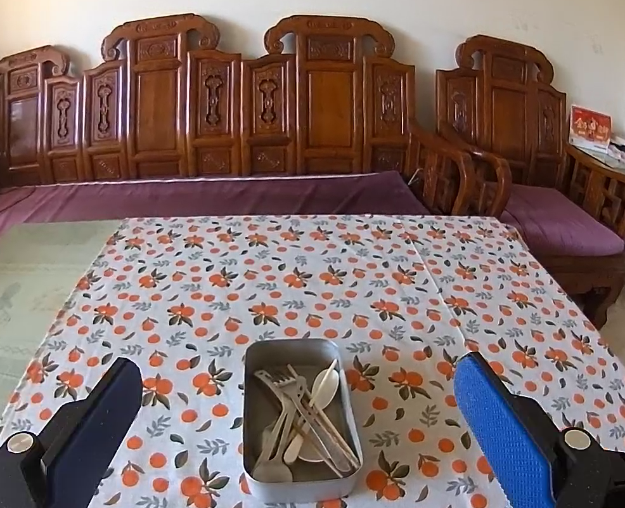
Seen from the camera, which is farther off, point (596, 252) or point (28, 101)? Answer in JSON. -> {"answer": "point (28, 101)"}
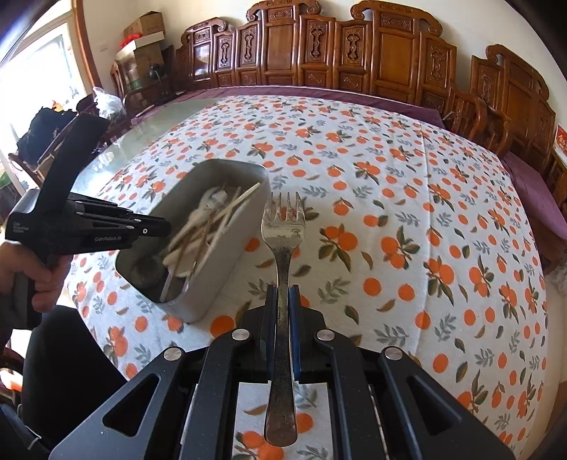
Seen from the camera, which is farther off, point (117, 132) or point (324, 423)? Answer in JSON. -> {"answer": "point (117, 132)"}
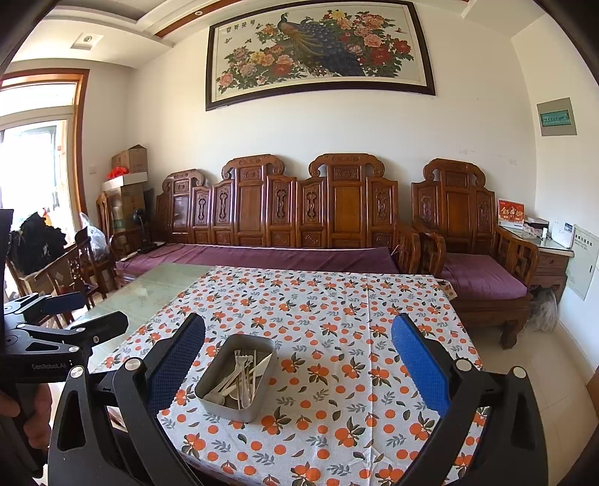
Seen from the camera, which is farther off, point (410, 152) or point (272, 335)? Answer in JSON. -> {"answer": "point (410, 152)"}
